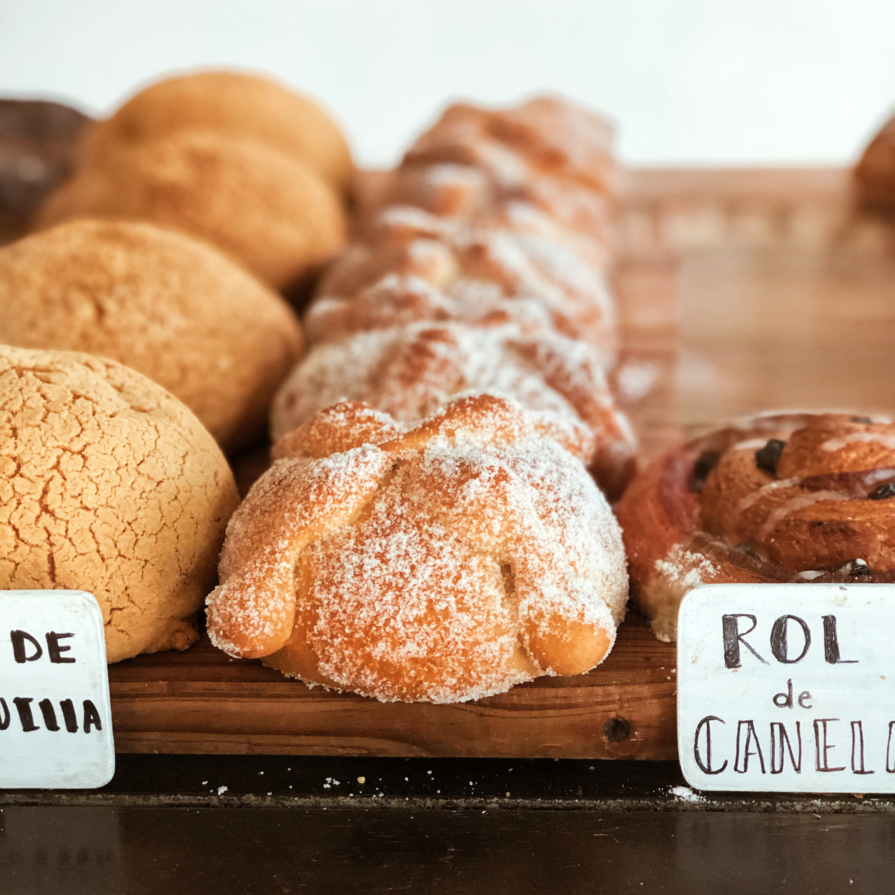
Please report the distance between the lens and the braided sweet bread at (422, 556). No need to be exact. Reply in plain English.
Approximately 349 millimeters.
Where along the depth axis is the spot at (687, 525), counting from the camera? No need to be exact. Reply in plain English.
That's 392 millimeters.
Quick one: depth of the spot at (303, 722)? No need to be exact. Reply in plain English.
I'd estimate 365 millimeters.
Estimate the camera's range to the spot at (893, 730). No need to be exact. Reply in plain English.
About 353 millimeters from the camera.
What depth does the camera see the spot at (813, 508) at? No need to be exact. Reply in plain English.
It's about 365 millimeters away.
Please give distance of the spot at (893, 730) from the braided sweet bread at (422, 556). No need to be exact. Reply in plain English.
About 133 millimeters, straight-line.
